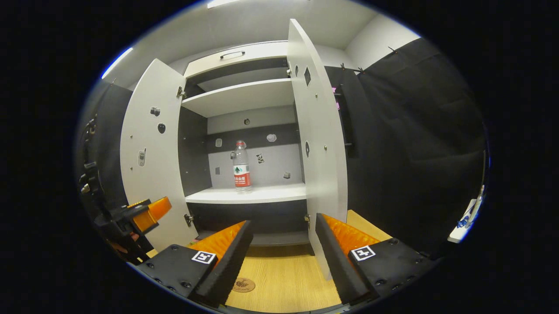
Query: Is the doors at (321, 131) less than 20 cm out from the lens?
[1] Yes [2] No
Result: 2
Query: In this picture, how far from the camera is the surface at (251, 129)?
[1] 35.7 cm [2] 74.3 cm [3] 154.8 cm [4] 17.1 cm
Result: 2
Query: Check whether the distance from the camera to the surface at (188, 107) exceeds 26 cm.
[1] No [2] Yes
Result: 2
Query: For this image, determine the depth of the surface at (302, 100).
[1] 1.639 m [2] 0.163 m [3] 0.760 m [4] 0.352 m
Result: 4
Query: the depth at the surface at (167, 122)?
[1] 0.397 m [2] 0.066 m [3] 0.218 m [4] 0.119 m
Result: 1
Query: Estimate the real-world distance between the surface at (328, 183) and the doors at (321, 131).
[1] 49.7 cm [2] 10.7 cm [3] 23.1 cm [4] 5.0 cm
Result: 2
